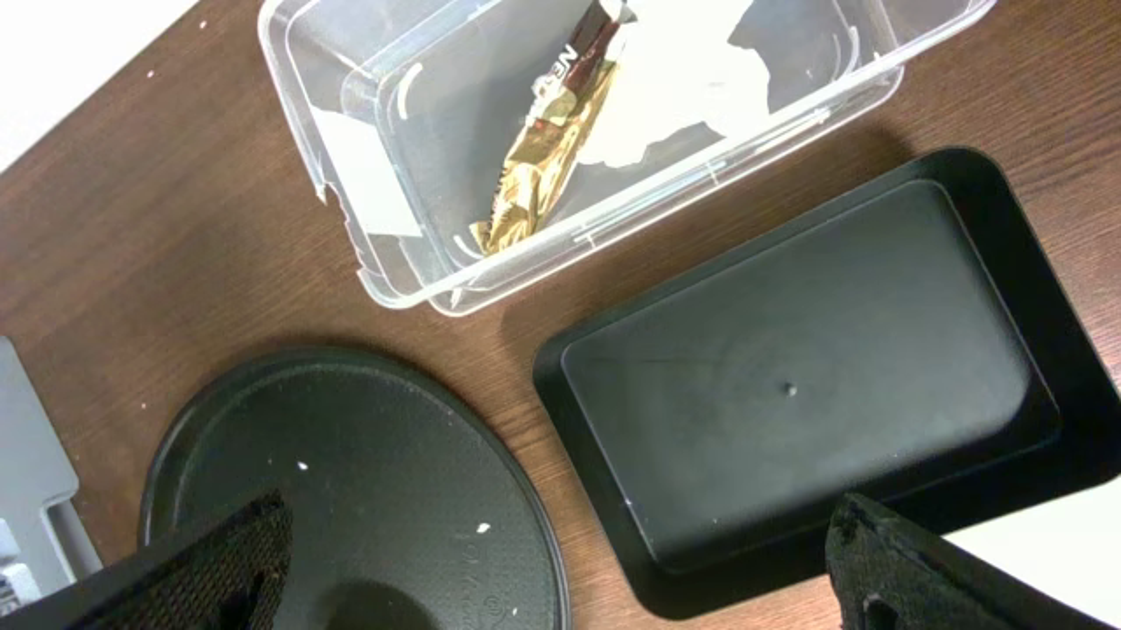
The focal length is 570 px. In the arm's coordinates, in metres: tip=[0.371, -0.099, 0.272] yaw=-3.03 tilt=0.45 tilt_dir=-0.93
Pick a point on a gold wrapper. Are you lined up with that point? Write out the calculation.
Gold wrapper: pixel (538, 167)
Where the gripper would land: (660, 351)
Gap right in the image ≈ -0.070 m
Gap up in the image ≈ 0.110 m
Image right, in the arm's axes = (cos(yaw), sin(yaw)) = (cos(-3.03), sin(-3.03)) = (-0.994, -0.111)
Image up, in the arm's axes = (-sin(yaw), cos(yaw)) = (0.111, -0.994)
Move = gap right * image right + gap up * image up = -0.070 * (-0.994, -0.111) + 0.110 * (0.111, -0.994) = (0.082, -0.102) m
New position = tip + move = (0.371, -0.099) + (0.082, -0.102) = (0.453, -0.201) m
Length of the move = sqrt(0.082^2 + (-0.102)^2) = 0.131 m
Lined up (within 0.02 m)? 0.131 >= 0.02, so no
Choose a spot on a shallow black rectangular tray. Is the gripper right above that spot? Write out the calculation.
Shallow black rectangular tray: pixel (862, 359)
Where the gripper would land: (660, 351)
Gap right in the image ≈ 0.119 m
Gap up in the image ≈ 0.000 m
Image right, in the arm's axes = (cos(yaw), sin(yaw)) = (cos(-3.03), sin(-3.03)) = (-0.994, -0.111)
Image up, in the arm's axes = (-sin(yaw), cos(yaw)) = (0.111, -0.994)
Move = gap right * image right + gap up * image up = 0.119 * (-0.994, -0.111) + 0.000 * (0.111, -0.994) = (-0.118, -0.013) m
New position = tip + move = (0.371, -0.099) + (-0.118, -0.013) = (0.253, -0.112) m
Length of the move = sqrt((-0.118)^2 + (-0.013)^2) = 0.119 m
Lined up (within 0.02 m)? 0.119 >= 0.02, so no
